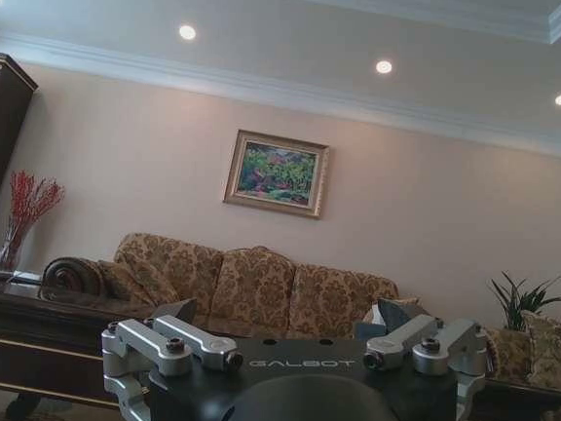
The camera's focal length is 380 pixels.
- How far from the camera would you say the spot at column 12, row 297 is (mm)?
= 831
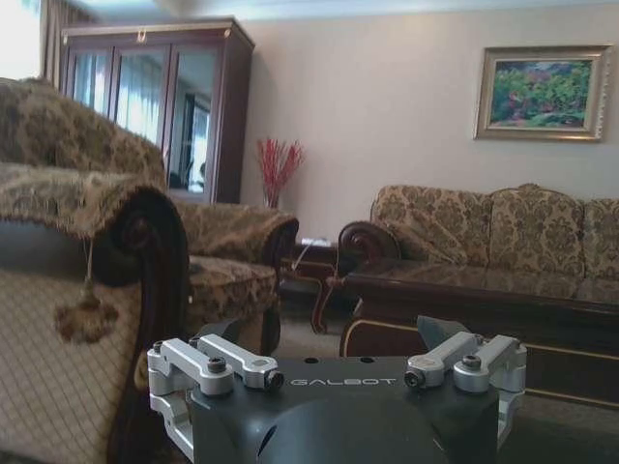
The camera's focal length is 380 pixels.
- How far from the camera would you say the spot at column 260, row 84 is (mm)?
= 3047
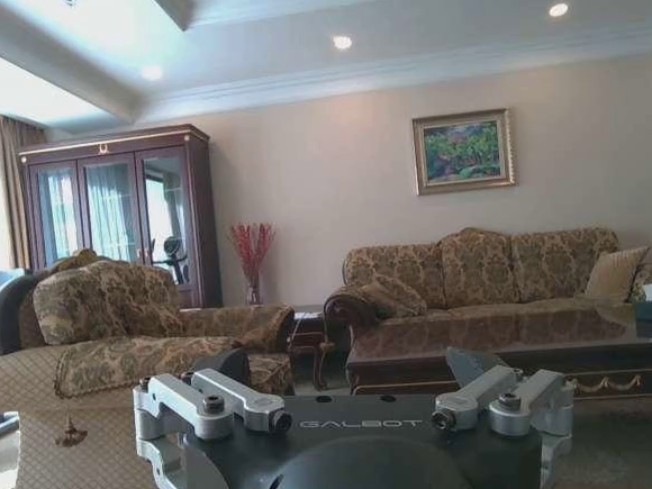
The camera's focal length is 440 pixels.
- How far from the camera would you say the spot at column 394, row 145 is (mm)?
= 3679
